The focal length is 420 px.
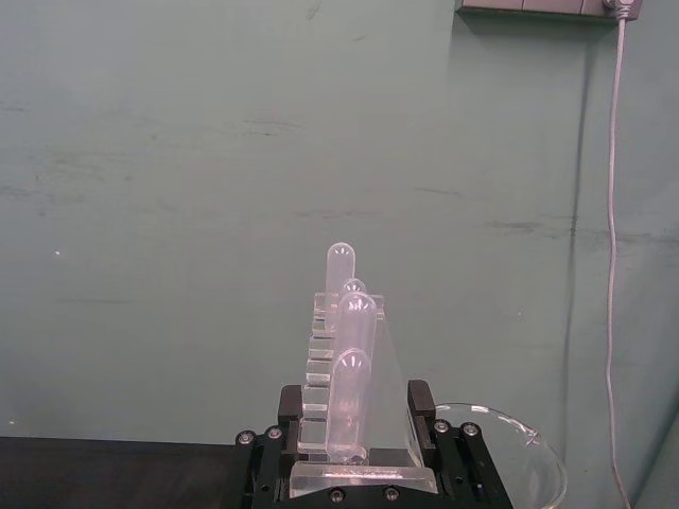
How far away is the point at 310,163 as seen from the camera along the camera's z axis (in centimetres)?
66.3

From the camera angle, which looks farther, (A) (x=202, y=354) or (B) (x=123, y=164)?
(A) (x=202, y=354)

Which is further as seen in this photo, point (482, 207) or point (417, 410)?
point (482, 207)

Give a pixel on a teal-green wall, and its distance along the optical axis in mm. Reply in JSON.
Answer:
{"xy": [160, 212], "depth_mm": 690}

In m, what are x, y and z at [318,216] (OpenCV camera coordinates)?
(-0.031, -0.064, 0.692)

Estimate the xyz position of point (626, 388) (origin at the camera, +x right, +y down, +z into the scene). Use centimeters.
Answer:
(57.7, 26.6, 82.7)

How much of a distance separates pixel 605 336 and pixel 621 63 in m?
0.473

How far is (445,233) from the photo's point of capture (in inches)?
27.59

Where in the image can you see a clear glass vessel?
(509, 451)

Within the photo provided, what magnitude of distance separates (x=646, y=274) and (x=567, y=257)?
0.164 metres

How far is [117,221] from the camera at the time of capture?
695 millimetres

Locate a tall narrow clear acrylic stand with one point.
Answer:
(319, 366)

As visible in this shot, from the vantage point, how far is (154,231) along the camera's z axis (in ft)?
2.301

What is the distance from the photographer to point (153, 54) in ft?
2.013

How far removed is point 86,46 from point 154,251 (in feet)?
1.065

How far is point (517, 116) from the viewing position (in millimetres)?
657

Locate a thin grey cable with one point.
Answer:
(612,212)

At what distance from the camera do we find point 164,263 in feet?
2.363

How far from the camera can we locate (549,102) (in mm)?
654

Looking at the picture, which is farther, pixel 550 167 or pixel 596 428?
pixel 596 428

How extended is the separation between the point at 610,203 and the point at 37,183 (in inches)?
36.45
